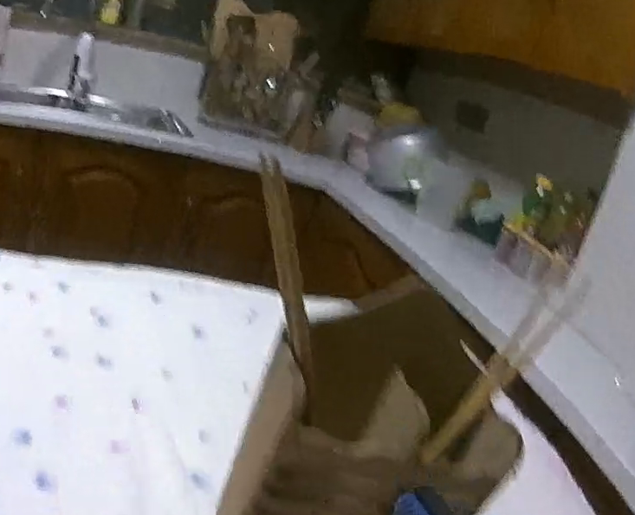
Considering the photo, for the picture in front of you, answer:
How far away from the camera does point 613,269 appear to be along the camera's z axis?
3.060 feet

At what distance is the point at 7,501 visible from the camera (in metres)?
0.25

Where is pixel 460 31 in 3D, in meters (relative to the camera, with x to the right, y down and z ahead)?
(0.434, -0.642, 1.398)

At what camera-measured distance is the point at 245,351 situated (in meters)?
0.52

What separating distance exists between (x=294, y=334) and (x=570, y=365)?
634 mm

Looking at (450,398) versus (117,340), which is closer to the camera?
(450,398)

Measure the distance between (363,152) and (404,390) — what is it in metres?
1.51

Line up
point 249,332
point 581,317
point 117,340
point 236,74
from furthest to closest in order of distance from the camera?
1. point 236,74
2. point 581,317
3. point 249,332
4. point 117,340

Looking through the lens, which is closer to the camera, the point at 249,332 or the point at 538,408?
the point at 249,332

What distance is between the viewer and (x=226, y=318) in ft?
1.83

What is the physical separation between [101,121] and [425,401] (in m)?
1.12

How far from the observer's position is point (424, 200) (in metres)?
1.35

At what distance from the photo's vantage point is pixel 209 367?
468 millimetres

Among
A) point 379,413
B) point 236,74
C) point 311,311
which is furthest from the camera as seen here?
point 236,74

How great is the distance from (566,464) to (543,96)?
1166mm

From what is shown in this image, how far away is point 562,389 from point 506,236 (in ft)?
2.09

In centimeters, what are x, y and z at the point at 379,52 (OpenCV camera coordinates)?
(28.0, -81.9, 203.9)

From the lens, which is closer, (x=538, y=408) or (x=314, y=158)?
(x=538, y=408)

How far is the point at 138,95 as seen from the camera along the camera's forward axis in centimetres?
162.8

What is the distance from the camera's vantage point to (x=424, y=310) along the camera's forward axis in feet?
1.01

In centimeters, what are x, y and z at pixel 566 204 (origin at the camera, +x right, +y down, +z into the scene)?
(65.8, -15.6, 128.8)

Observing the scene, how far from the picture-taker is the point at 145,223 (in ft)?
4.19

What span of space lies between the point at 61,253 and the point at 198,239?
35.2 cm
